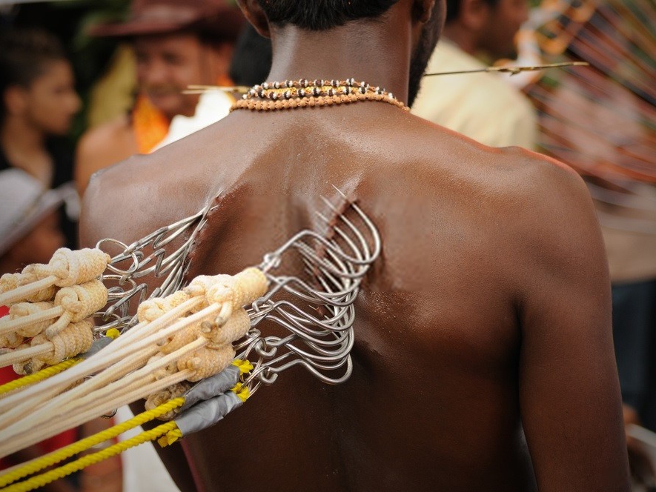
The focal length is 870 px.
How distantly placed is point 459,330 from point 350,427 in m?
0.27

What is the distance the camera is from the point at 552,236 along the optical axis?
3.98ft

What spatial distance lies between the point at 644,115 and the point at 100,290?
318 cm

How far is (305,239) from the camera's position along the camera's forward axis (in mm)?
1303

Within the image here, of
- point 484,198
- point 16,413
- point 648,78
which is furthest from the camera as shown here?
point 648,78

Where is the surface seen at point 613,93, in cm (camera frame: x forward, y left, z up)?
(366, -120, 64)

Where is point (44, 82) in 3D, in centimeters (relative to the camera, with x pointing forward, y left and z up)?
(510, 165, 95)

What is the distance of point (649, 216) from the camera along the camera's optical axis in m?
4.32

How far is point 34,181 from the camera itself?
14.8 ft

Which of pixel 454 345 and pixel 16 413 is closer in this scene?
pixel 16 413

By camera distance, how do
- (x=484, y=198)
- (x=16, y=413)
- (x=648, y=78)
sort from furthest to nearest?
(x=648, y=78), (x=484, y=198), (x=16, y=413)

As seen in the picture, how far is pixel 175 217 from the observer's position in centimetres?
139

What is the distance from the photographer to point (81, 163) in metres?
4.50

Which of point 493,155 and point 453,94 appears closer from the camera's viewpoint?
point 493,155

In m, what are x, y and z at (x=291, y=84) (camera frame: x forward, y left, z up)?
(1.37, 0.06, 0.25)

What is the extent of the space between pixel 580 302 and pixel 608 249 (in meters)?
3.14

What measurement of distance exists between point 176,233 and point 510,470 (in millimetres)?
634

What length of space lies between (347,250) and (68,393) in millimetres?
452

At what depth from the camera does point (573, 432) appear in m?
1.26

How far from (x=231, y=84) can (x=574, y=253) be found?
2.62 meters

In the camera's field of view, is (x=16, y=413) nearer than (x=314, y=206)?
Yes

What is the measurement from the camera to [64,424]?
1006mm

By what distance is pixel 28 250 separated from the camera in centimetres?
354
